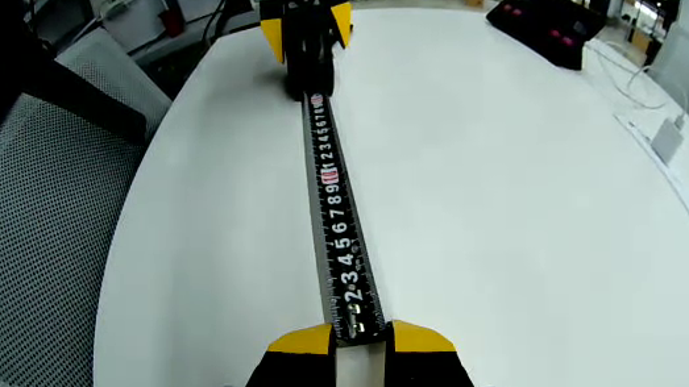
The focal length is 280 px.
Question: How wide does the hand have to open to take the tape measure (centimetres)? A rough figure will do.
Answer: 3 centimetres

